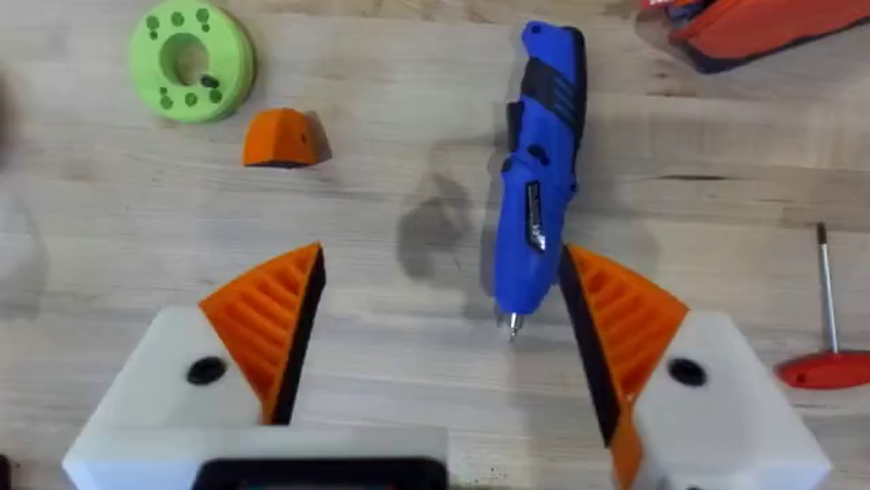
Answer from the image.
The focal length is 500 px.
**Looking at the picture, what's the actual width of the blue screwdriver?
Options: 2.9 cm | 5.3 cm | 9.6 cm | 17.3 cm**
5.3 cm

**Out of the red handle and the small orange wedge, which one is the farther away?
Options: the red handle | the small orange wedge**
the red handle

